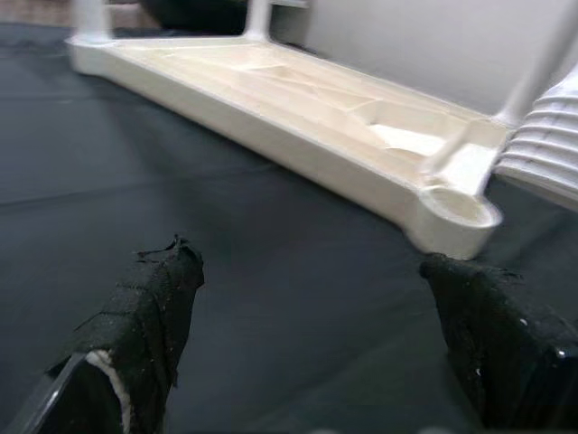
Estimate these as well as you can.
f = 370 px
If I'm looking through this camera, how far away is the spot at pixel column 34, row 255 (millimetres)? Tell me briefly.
Somewhere near 211 mm.
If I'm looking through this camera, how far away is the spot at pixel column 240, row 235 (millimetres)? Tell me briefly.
Somewhere near 260 mm.
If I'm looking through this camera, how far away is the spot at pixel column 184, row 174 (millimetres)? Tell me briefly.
Somewhere near 314 mm.
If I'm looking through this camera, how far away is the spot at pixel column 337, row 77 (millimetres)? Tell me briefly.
Somewhere near 581 mm.
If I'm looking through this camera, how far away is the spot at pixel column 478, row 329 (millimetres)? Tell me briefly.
Somewhere near 77 mm.
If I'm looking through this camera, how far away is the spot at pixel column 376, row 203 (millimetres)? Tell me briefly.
Somewhere near 315 mm.
